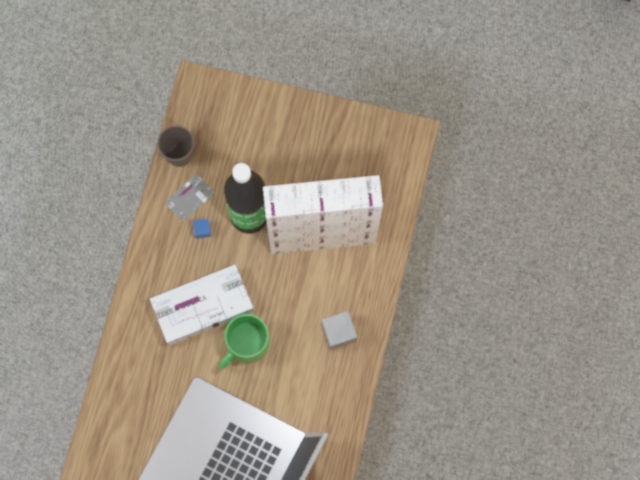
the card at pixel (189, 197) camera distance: 2.7 metres
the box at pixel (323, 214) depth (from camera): 2.4 metres
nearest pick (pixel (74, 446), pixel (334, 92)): pixel (74, 446)
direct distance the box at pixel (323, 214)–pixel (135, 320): 0.5 metres
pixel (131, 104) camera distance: 3.5 metres
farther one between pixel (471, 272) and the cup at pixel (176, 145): pixel (471, 272)
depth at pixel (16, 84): 3.5 metres
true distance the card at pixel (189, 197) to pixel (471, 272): 1.0 metres
